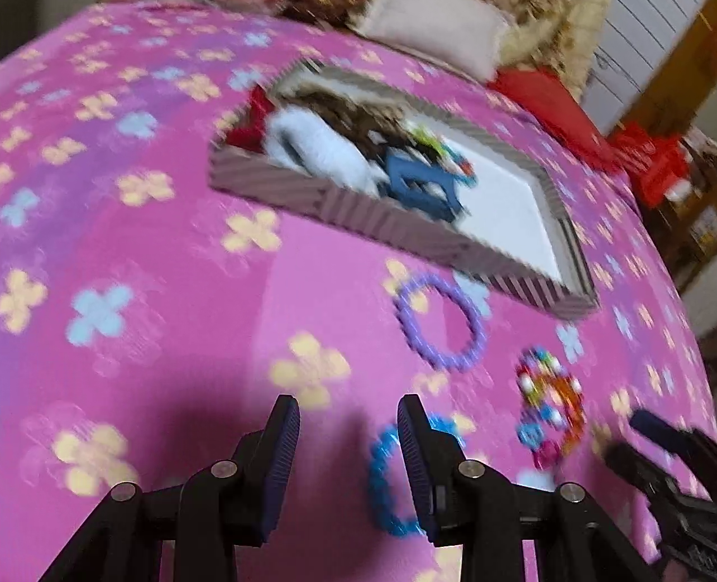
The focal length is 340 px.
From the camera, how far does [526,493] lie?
0.217ft

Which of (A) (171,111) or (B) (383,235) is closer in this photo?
(B) (383,235)

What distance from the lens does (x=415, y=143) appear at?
31.4cm

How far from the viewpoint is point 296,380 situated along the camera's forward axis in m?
0.17

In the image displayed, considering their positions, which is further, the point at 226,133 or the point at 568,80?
the point at 568,80

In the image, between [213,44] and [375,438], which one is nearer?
[375,438]

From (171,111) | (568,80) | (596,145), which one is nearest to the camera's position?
(171,111)

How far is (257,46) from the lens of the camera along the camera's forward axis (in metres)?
0.41

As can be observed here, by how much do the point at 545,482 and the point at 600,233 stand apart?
1.423ft

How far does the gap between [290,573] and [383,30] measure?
102.0 cm

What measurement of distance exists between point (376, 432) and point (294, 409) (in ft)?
0.23

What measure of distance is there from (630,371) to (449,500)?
354 mm

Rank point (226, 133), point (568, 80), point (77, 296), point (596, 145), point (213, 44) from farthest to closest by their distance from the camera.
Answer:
point (568, 80) → point (596, 145) → point (213, 44) → point (226, 133) → point (77, 296)

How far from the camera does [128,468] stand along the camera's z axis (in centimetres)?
11.4

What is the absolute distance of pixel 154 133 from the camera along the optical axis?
0.768 ft

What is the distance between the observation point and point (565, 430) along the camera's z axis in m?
0.20

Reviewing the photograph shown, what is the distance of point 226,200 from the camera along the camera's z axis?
0.22m

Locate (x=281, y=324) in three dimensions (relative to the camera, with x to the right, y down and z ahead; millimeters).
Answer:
(-41, 18, 182)

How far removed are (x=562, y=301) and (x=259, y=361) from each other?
0.24m

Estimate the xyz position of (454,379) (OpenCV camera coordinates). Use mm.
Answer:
(59, 53, 200)

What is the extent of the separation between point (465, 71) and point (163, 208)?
904 mm

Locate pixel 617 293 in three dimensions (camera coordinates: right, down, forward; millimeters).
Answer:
(342, -4, 361)

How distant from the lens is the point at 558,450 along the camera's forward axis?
0.19 m
